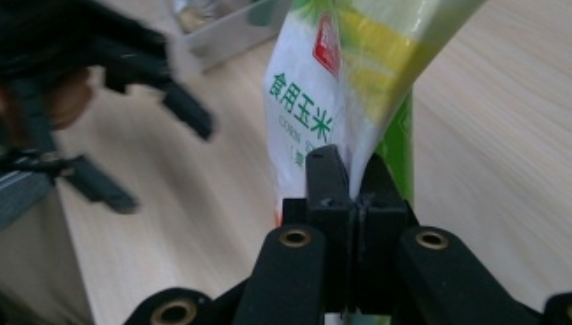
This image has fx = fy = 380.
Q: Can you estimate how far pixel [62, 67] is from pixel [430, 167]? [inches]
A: It comes to 9.8 inches.
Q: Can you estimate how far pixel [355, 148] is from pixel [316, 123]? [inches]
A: It comes to 2.5 inches.
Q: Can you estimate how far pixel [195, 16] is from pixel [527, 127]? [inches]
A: It comes to 11.7 inches.
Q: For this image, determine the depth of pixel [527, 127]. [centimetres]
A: About 28.4 centimetres from the camera.
